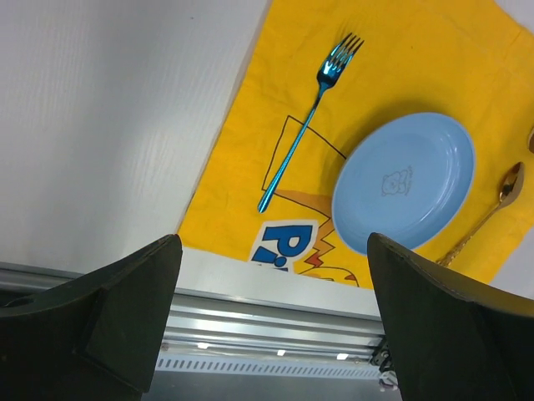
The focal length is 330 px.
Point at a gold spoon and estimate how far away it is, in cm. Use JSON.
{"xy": [512, 183], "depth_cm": 47.6}
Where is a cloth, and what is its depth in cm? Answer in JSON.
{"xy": [455, 58], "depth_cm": 36.4}
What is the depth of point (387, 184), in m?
0.420
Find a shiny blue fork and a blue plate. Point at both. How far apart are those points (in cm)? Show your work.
Shiny blue fork: at (344, 52), depth ≈ 33.0 cm
Blue plate: at (403, 185), depth ≈ 42.7 cm
Difference in the image plane ≈ 16.5 cm
Depth difference = 42.7 − 33.0 = 9.7 cm
Distance = √(difference in the image plane² + depth difference²) = √(16.5² + 9.7²) = 19.1 cm
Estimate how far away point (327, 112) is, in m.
0.356
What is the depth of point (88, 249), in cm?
36.5
